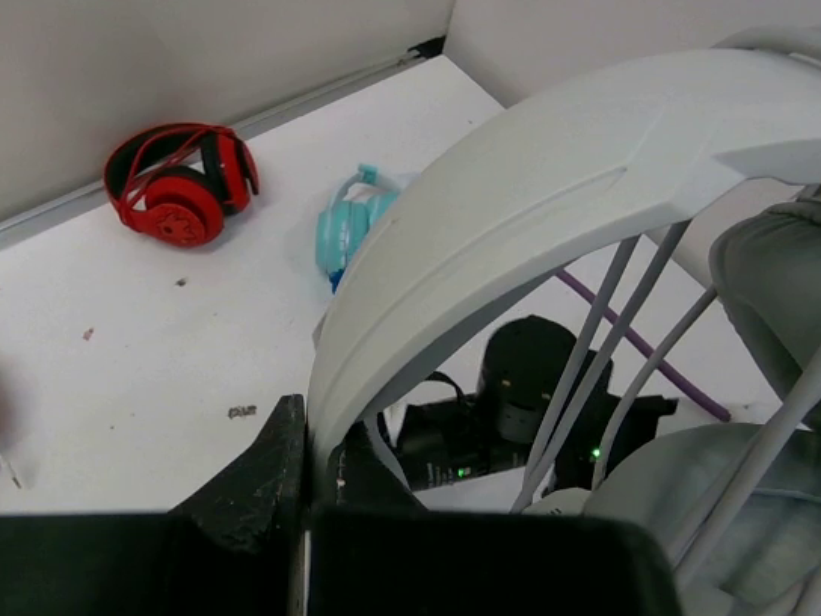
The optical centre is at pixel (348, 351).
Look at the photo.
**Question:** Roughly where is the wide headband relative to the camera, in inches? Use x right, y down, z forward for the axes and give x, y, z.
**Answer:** 1.2, -1.0, 3.5

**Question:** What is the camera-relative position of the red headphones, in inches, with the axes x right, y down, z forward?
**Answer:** -6.7, -6.6, 24.1

